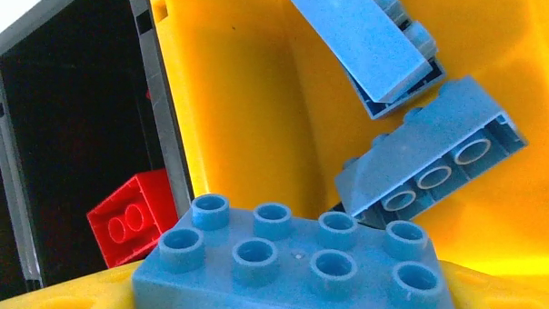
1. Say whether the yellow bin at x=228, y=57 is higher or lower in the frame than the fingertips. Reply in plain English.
The yellow bin at x=228, y=57 is higher in the frame.
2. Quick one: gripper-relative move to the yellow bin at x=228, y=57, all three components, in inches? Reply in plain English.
Looks like 1.0 inches to the left, 1.8 inches up and 2.5 inches forward.
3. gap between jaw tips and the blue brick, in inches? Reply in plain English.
Around 0.9 inches, I'd say.
